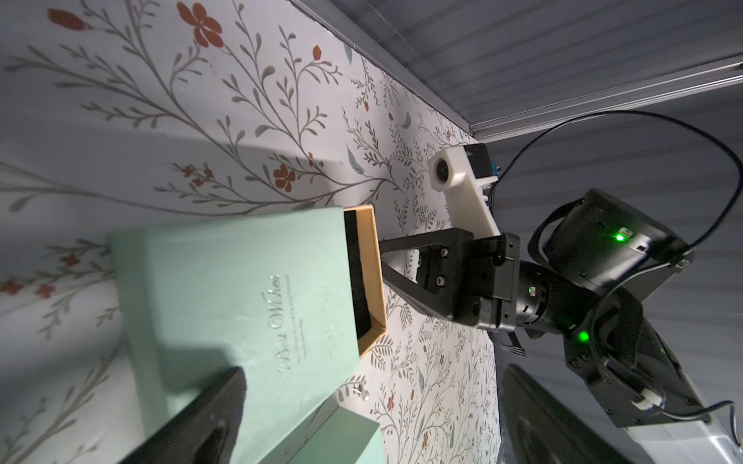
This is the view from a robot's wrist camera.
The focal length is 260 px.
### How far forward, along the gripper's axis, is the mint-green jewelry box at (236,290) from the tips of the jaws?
Ignoring sideways offset, the mint-green jewelry box at (236,290) is ahead of the fingertips along the gripper's pointing direction by 0.015 m.

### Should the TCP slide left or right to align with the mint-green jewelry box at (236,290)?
To center on the mint-green jewelry box at (236,290), the arm must translate left.

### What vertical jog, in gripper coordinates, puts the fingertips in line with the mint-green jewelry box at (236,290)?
The TCP, moving up or down in the end effector's frame to center on the mint-green jewelry box at (236,290), needs to go 0.026 m up.

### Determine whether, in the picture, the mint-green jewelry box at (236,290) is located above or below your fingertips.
The mint-green jewelry box at (236,290) appears above the fingertips in the picture.

